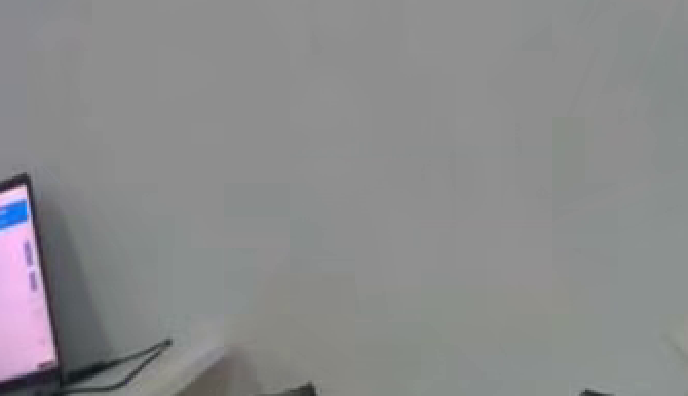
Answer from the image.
the point at (514,3) depth value - 27 inches
the point at (471,198) camera depth - 28 inches
camera-to-point at (134,42) distance - 32 inches
the point at (198,107) depth - 31 inches
camera depth of the point at (198,308) - 32 inches
straight-line distance the point at (249,302) to the point at (134,42) - 13 inches
distance from the point at (175,349) to the point at (198,308) - 2 inches
estimated depth of the point at (175,349) - 31 inches
